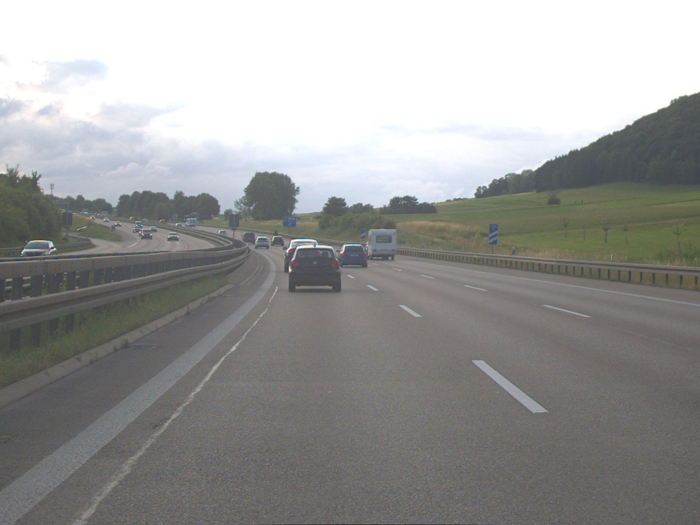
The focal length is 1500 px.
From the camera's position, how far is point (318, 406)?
1396 cm

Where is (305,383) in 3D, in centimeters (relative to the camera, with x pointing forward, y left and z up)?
(1628, 49, -130)

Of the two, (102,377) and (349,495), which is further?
(102,377)

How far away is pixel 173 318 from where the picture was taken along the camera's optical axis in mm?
27674

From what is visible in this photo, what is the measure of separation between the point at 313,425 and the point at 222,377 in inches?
174

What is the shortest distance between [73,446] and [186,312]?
18681mm

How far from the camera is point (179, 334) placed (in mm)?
24417

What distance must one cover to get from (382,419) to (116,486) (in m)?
3.96

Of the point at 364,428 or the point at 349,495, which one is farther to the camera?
the point at 364,428

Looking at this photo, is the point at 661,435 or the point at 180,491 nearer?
the point at 180,491

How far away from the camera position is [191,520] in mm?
8154

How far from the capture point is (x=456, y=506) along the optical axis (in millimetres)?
8700

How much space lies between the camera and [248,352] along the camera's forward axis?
20208mm

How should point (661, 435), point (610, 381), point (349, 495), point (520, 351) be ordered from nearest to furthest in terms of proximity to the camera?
point (349, 495), point (661, 435), point (610, 381), point (520, 351)

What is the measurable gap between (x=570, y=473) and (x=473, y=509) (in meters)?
1.56

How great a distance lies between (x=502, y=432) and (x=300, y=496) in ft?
11.2

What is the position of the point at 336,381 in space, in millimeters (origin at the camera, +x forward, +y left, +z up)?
(16433, 151, -1293)

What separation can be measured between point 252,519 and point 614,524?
196cm

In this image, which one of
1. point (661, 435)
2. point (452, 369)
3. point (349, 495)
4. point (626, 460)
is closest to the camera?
point (349, 495)

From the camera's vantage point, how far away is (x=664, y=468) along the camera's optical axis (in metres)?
10.1

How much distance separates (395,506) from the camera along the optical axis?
8.64 meters

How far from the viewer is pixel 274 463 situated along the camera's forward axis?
10227 millimetres

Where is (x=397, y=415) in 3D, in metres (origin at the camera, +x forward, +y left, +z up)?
(13.09, -0.41, -1.33)
